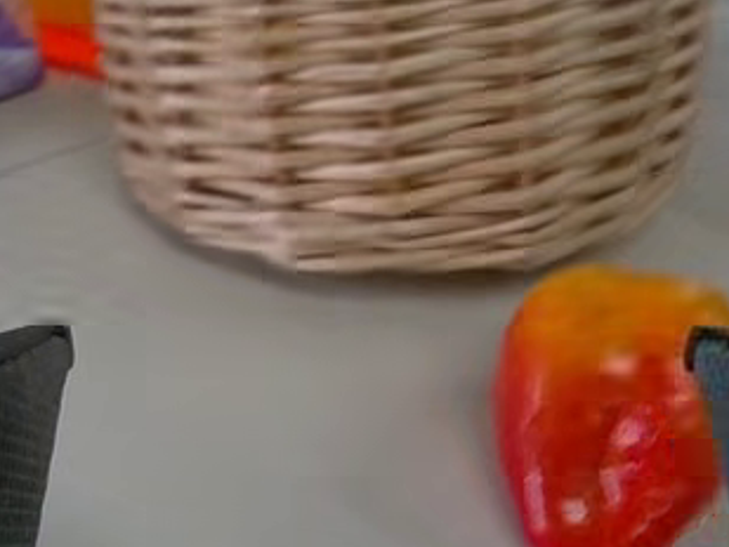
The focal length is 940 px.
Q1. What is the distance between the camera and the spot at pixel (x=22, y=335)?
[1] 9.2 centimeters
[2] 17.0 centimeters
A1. 1

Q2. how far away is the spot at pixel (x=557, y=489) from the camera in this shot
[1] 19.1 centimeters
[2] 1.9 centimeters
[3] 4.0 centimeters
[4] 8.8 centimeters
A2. 1

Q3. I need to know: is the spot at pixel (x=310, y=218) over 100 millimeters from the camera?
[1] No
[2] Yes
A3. 2

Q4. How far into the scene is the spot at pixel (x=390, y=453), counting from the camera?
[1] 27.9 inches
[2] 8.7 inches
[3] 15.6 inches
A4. 2

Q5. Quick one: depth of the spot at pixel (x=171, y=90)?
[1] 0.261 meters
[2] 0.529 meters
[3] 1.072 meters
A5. 1

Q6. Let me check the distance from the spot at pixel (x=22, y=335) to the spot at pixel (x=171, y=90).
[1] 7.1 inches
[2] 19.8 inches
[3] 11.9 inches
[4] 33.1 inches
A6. 1

